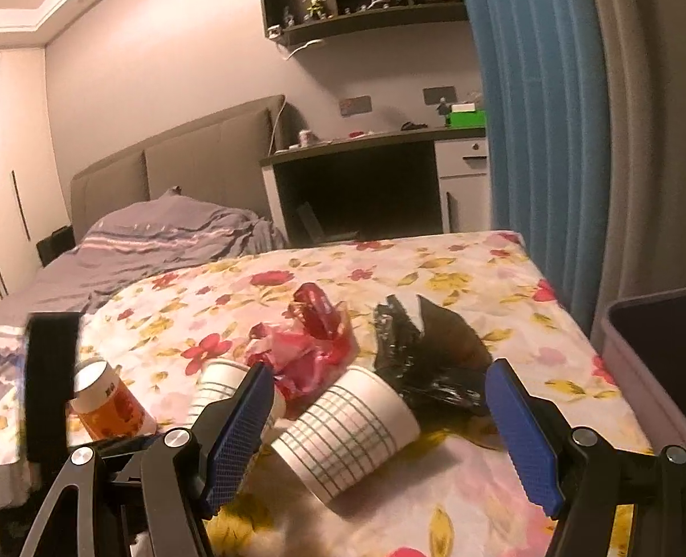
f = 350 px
> I want to know how far the desk at pixel (369,187) is from the camera.
It's 1.66 m away.
> I want to know how far pixel (339,363) is from the camera.
It's 0.24 m away.
> I want to know how far the black plastic bag at pixel (431,356) is from the camera.
It's 0.24 m away.
> I want to know how far pixel (400,175) is from the camera.
It's 1.55 m away.
> I want to know how far pixel (126,255) is from the camera.
It's 1.51 m away.
> I want to know how far pixel (478,153) is from the camera.
It's 1.23 m away.
